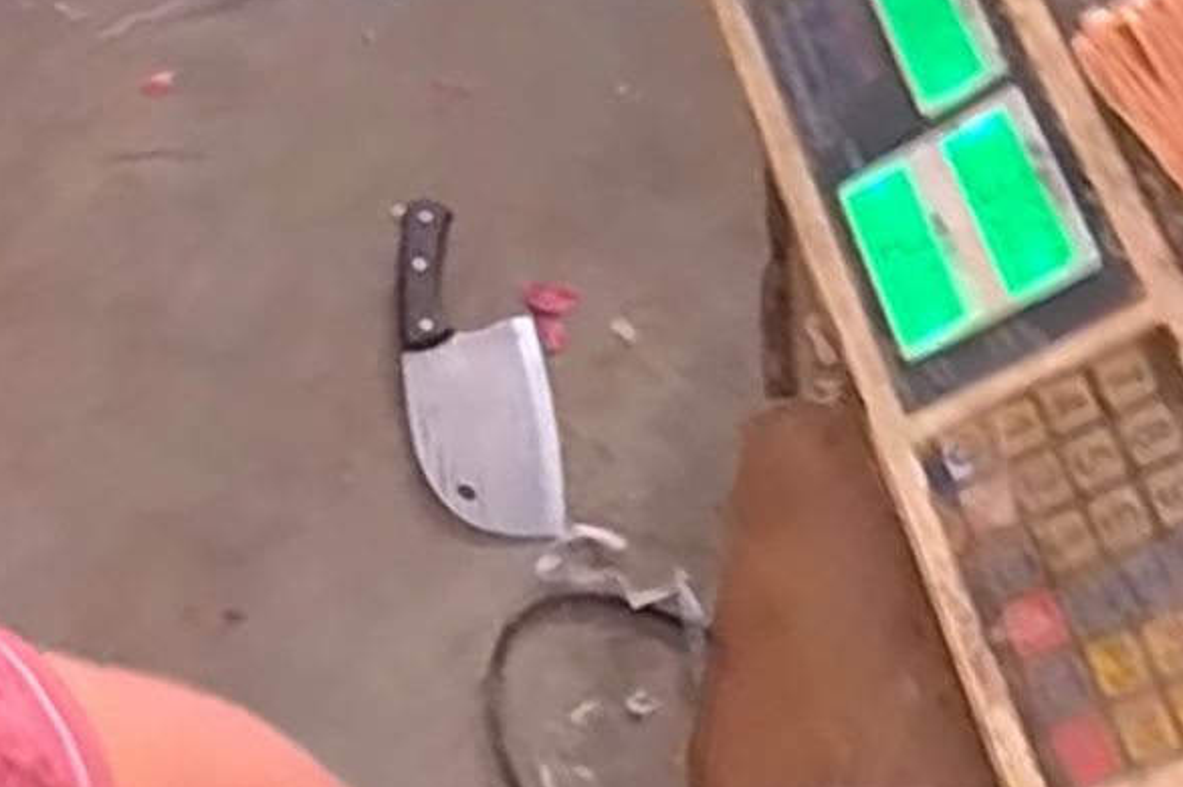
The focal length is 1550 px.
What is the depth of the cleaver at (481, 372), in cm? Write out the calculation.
Edges: (439, 202), (494, 540)
Physical size ≈ 22.6 cm
Size in the image = √((494 - 439)² + (540 - 202)²) = 342 px
Distance from the camera = focal length · physical size / size in the image = 1550 · 22.6 / 342 = 102.4 cm
